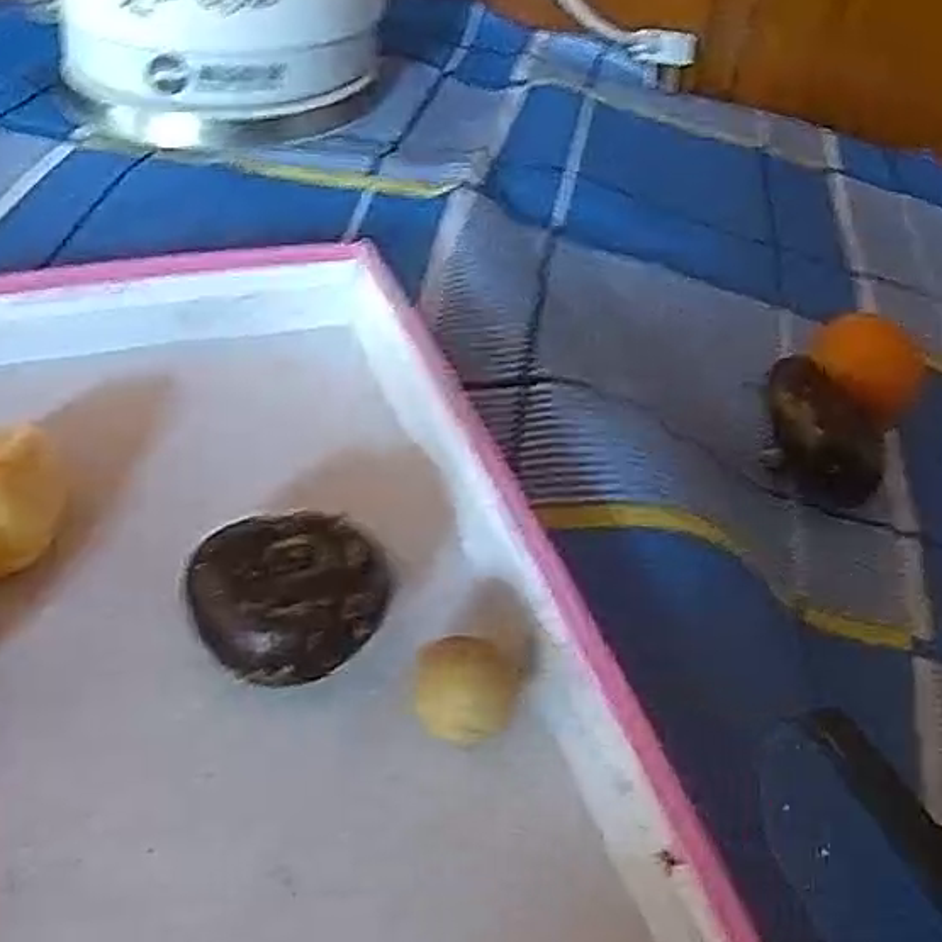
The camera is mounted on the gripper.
How wide do my fingers need to spread to hold the small tan fruit at [462, 679] (metres)? Number only.
=> 0.023
Grasp planning: width of the dark brown fruit at [282, 596] (metres)? Number only.
=> 0.045
what is distance between the dark brown fruit at [282, 596] and the small tan fruit at [462, 679]
Answer in metres. Number only.
=> 0.042
